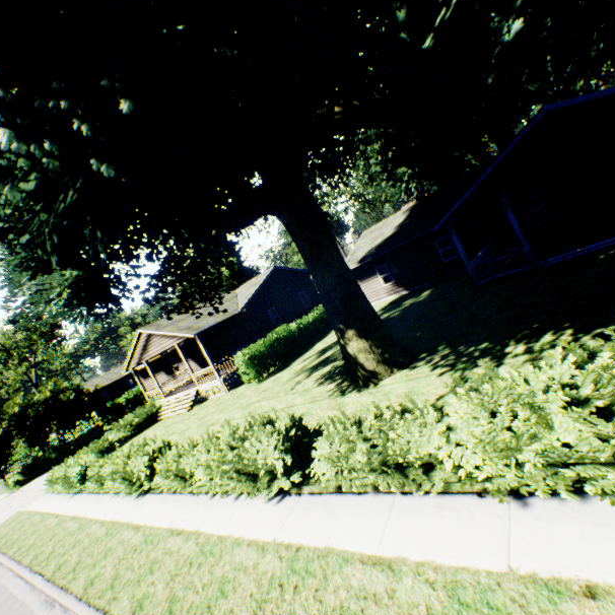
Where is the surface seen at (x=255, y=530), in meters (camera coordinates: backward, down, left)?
(-6.70, 4.54, 1.07)

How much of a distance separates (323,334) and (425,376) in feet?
50.8

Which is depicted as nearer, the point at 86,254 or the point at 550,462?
the point at 550,462

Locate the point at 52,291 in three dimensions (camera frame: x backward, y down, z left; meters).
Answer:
(-8.91, -0.44, 7.09)

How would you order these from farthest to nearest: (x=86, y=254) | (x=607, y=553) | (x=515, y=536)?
(x=86, y=254) → (x=515, y=536) → (x=607, y=553)

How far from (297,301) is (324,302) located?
19116mm

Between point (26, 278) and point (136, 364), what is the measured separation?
17857 mm

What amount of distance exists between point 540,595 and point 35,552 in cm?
1535

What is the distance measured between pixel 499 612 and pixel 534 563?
2.23 ft

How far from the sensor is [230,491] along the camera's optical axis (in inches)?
337

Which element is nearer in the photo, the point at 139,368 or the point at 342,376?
the point at 342,376

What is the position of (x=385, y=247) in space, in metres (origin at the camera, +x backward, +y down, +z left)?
(-23.21, -4.32, -5.55)

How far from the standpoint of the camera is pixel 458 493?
16.9ft

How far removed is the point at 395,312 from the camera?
65.9ft

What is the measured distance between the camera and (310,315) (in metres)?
25.9

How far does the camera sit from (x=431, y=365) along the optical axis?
10239 millimetres

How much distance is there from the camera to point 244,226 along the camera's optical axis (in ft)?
43.4

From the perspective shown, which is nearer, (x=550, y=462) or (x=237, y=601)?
(x=550, y=462)

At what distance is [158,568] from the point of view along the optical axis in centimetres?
704

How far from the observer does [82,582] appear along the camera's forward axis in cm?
802

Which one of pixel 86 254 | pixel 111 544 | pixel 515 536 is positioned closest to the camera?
pixel 515 536

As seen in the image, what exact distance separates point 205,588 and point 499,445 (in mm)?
5593

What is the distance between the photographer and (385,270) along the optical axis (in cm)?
2974
